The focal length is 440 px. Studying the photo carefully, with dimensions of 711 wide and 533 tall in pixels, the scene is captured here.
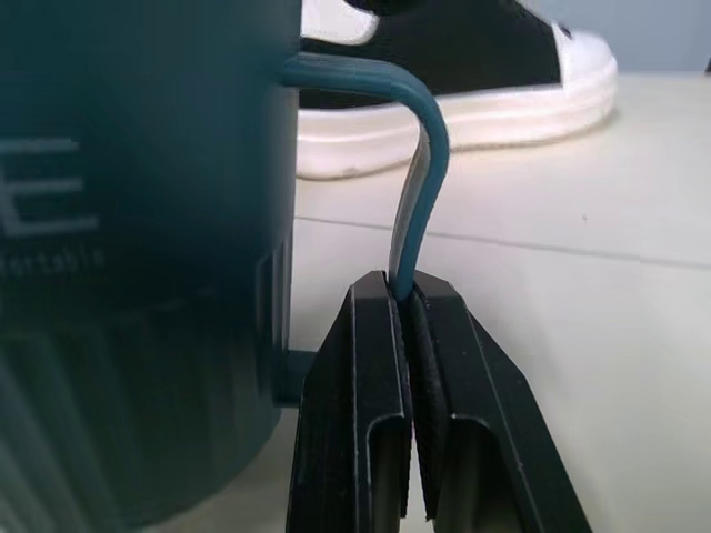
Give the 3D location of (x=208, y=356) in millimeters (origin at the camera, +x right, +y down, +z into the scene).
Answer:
(-23, 15, 71)

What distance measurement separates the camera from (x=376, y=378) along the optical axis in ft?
0.202

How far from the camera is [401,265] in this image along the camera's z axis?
78mm

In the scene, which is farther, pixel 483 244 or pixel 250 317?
pixel 483 244

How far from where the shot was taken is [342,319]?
0.074 metres

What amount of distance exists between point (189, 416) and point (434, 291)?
48 mm

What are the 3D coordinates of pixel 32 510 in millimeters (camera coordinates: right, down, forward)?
(-53, 41, 72)

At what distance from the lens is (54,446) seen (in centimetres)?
6.7

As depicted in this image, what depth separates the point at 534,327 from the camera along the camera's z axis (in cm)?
15.9

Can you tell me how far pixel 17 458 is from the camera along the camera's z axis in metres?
0.066

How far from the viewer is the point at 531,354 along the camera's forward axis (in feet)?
0.483

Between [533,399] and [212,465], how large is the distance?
6.0cm

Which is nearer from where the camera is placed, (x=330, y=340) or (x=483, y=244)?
(x=330, y=340)

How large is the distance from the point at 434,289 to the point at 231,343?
36 mm

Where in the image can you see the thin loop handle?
(422, 143)

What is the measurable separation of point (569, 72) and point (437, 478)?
0.308 m

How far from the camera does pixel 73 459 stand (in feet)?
0.224
